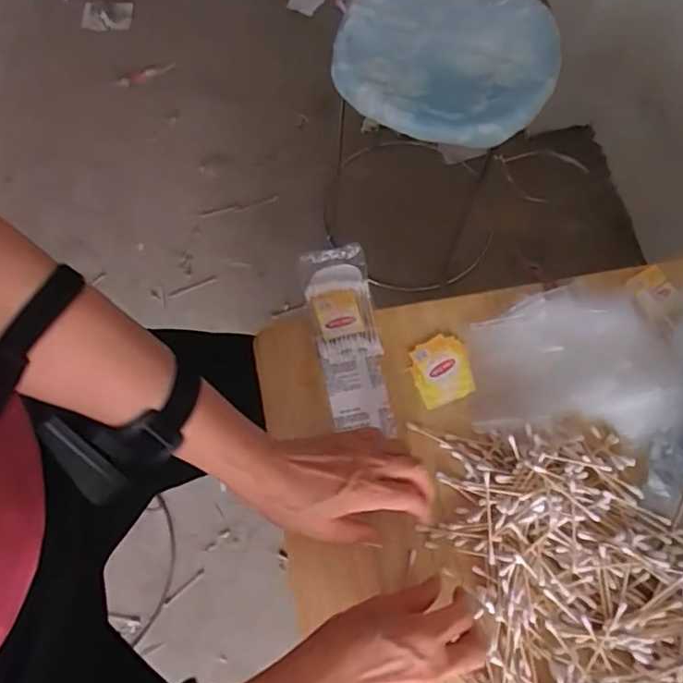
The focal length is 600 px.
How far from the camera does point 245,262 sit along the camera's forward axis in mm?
1113

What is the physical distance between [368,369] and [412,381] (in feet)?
0.138

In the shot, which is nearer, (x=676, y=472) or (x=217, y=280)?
(x=676, y=472)

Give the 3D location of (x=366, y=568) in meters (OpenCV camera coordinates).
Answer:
(0.020, 0.185, 0.486)

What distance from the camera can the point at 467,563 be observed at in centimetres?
48.4

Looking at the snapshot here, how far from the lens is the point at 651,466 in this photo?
50.4 cm

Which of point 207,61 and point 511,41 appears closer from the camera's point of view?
point 511,41

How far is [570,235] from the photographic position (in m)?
1.141

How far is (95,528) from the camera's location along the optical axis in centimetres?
50.0

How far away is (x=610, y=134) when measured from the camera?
1.162m

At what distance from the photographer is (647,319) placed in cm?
55.2

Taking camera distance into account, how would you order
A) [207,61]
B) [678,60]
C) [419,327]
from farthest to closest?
1. [207,61]
2. [678,60]
3. [419,327]

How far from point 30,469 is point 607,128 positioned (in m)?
1.162

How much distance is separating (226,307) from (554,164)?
69.2cm

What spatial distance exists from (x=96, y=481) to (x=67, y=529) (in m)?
0.136

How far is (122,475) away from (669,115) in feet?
3.750

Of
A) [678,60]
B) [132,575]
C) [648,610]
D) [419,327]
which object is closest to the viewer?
[648,610]

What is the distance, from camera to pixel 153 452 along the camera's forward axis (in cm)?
38.0

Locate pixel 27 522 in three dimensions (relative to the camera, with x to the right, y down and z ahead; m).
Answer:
(-0.224, 0.129, 0.429)

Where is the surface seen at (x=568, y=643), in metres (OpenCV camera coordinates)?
(0.175, 0.232, 0.455)

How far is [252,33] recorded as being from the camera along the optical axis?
4.216 feet

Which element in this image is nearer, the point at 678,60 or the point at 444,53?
the point at 444,53

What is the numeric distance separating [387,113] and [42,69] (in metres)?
0.885
